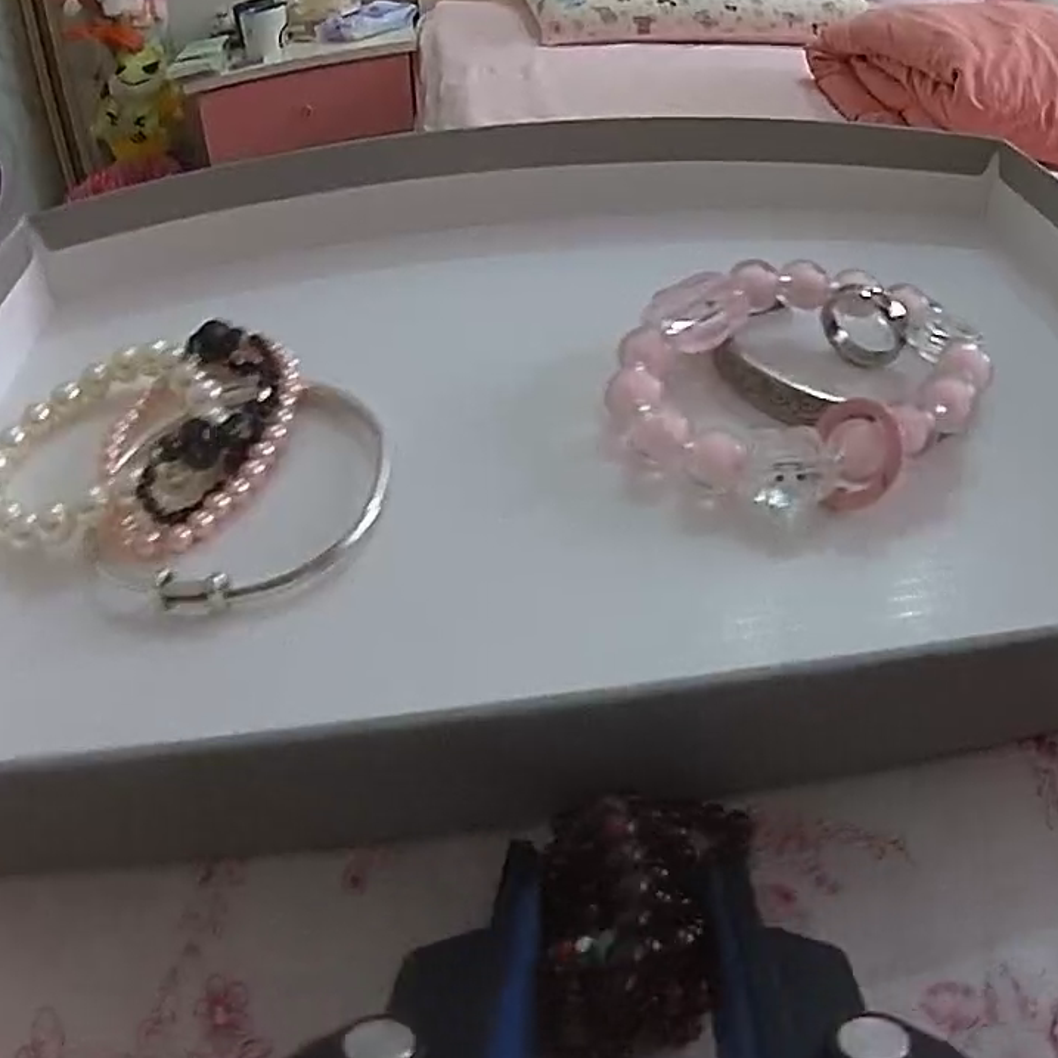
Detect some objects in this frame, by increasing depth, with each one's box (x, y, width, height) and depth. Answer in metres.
silver ring: [97, 379, 293, 235]; 0.156 m
pink bead bracelet: [604, 260, 389, 254]; 0.173 m
pink bead bracelet: [102, 329, 199, 230]; 0.189 m
silver ring: [711, 339, 139, 87]; 0.195 m
pink nightstand: [180, 28, 238, 136]; 1.459 m

